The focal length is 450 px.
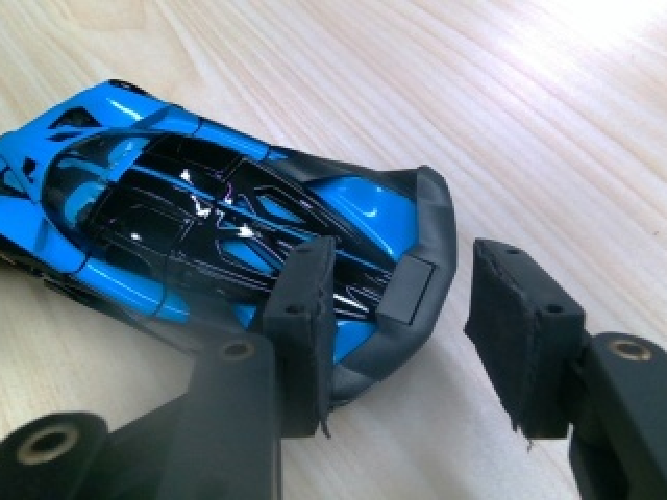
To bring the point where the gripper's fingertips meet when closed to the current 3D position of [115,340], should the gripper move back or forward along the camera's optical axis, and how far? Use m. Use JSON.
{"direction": "forward", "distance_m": 0.025}

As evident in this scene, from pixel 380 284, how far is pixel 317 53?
144 mm

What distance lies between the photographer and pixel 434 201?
0.321ft

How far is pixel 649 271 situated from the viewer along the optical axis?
0.141 meters

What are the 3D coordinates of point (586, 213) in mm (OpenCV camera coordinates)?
(90, -13, 154)

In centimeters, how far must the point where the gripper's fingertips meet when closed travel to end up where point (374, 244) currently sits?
1.8

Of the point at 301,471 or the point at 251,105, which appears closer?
the point at 301,471

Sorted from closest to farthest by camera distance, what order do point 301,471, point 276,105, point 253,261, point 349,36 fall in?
1. point 253,261
2. point 301,471
3. point 276,105
4. point 349,36

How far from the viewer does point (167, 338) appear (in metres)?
0.113

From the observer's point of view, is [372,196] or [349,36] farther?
[349,36]

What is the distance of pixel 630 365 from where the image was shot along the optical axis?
2.43 inches

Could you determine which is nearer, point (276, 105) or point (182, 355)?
point (182, 355)

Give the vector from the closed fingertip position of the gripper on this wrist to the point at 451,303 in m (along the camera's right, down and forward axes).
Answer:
(0.020, 0.010, 0.027)

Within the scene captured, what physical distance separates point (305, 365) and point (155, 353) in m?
0.079

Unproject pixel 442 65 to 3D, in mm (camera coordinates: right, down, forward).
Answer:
(48, -81, 195)

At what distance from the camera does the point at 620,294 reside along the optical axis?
0.138m

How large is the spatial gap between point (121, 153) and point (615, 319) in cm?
15.7

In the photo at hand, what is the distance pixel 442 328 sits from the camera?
134 mm

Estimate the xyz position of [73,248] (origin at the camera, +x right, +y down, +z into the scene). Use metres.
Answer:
(-0.069, 0.000, 0.125)

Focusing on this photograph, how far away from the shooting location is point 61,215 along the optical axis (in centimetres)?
13.0

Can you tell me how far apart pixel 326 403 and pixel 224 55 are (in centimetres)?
17.2

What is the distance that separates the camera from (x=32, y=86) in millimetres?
194

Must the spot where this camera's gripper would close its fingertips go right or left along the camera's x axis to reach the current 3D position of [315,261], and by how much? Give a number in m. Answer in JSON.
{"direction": "left", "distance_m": 0.020}

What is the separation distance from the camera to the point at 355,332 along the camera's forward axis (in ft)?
0.299

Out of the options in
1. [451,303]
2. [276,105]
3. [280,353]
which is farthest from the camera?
[276,105]

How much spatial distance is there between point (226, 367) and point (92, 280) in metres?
0.073

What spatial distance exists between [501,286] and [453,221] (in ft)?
0.069
